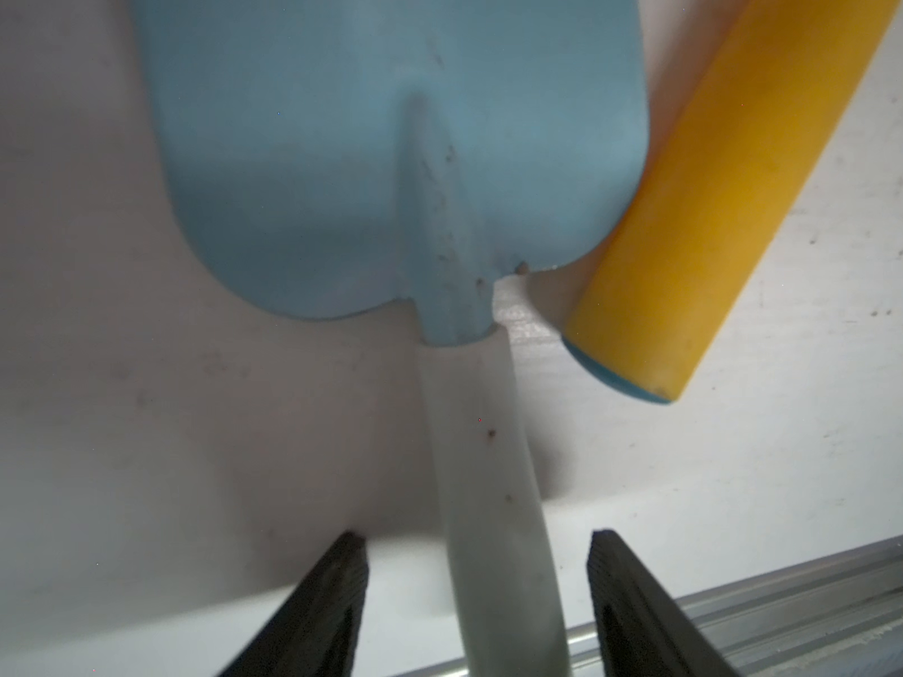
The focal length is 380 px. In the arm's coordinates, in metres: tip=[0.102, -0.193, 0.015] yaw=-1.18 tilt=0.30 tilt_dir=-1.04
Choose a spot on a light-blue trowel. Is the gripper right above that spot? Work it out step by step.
Light-blue trowel: at (402, 146)
Going straight down, the gripper lands at: (479, 545)
Error right in the picture ≈ -0.010 m
Error up in the picture ≈ 0.085 m
Picture right, in the arm's axes = (cos(yaw), sin(yaw)) = (cos(-1.18), sin(-1.18)) = (0.381, -0.925)
Picture up, in the arm's axes = (-sin(yaw), cos(yaw)) = (0.925, 0.381)
Move = error right × picture right + error up × picture up = -0.010 × (0.381, -0.925) + 0.085 × (0.925, 0.381) = (0.075, 0.042) m
Goal = tip + move = (0.102, -0.193) + (0.075, 0.042) = (0.177, -0.151) m
Length of the move = √(0.075² + 0.042²) = 0.086 m
Lined up (within 0.02 m)? 0.086 ≥ 0.02, so no
